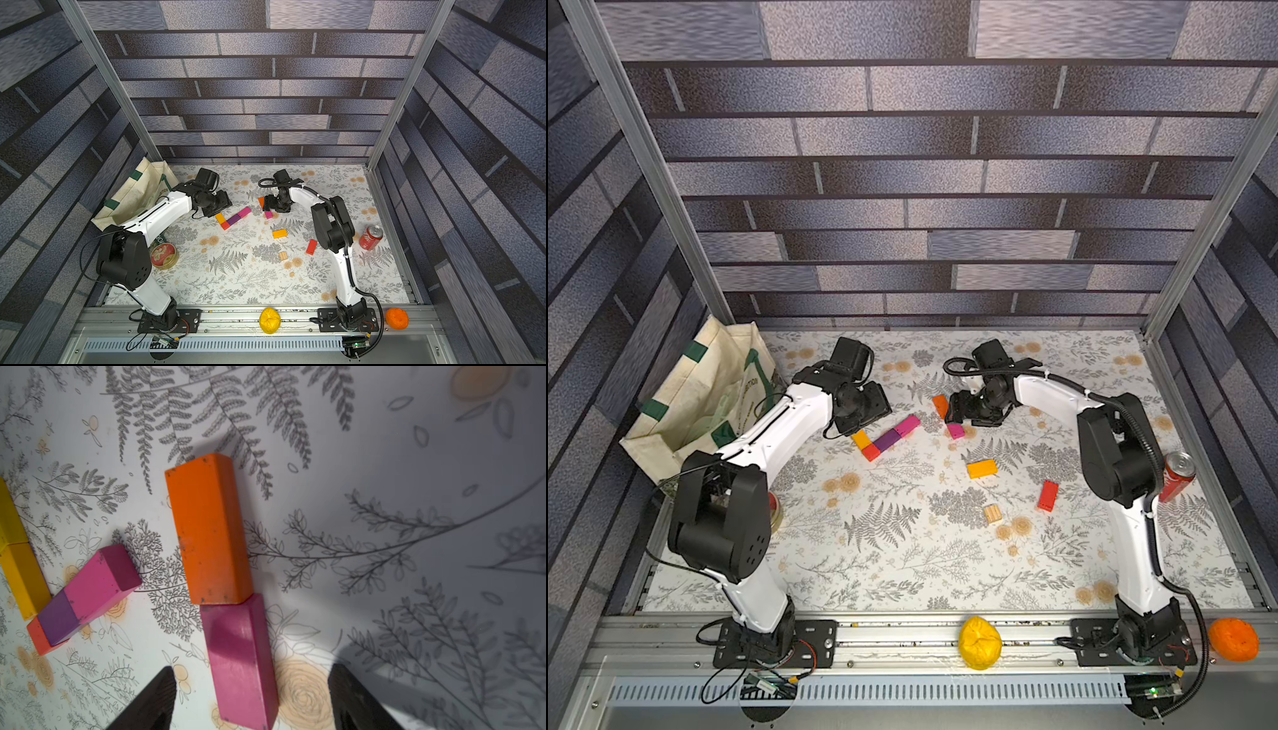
For alignment with the orange block seen at 210,529, how should the TCP move across and up or down in its own frame? No need to be exact. Answer in a sentence.

To point right at the orange block seen at 210,529, I need to shift 2 cm left and 6 cm up.

The orange block seen at 210,529 — how far ahead of the fingertips along the approach axis? No need to be exact. Answer in a sentence.

The axial distance from the jaws to the orange block seen at 210,529 is 2 cm.

